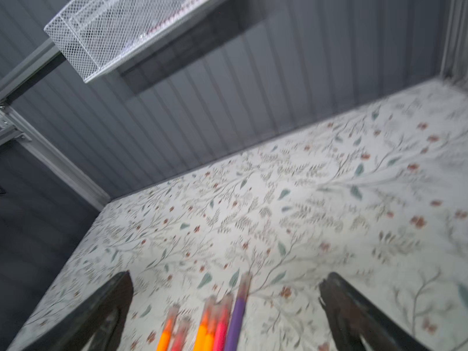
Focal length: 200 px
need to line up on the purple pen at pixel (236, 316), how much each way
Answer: right: 16 mm / down: 218 mm
